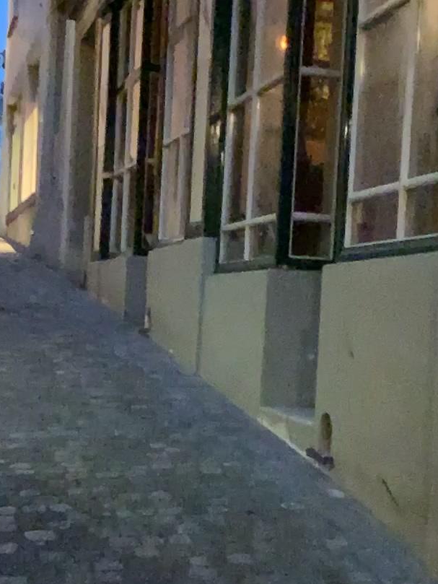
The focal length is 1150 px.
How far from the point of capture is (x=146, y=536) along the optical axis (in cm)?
385

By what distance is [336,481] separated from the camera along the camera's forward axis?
458 cm

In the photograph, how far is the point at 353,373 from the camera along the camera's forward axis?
455 cm

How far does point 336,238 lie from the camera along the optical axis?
4969mm

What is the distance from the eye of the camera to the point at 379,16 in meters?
4.86

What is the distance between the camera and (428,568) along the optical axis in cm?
368
